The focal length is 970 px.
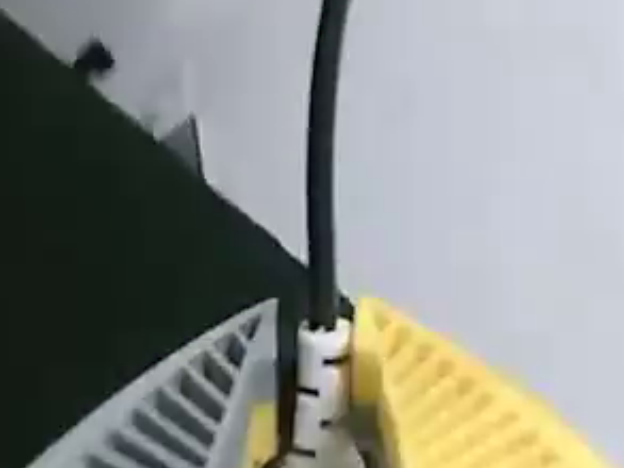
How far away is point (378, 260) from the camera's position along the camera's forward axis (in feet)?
3.09

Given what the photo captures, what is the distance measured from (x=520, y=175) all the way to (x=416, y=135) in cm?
12.5

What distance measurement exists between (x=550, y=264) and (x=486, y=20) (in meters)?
0.27

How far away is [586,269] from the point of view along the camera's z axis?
0.82 metres

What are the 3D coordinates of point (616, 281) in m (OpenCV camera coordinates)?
(0.253, 0.040, 0.800)

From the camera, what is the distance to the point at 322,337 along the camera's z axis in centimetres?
12.2

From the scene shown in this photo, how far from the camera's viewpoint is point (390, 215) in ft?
3.10

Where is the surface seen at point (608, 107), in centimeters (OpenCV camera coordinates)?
(26.4, -11.3, 84.6)

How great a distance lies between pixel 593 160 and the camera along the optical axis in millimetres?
841

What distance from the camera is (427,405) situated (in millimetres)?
107

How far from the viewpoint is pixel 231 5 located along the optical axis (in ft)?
3.92

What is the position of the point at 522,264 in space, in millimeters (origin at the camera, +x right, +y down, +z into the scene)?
(186, 27, 853)

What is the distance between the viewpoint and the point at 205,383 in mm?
110

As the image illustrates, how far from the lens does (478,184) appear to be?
0.90 meters

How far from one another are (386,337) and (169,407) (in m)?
0.03
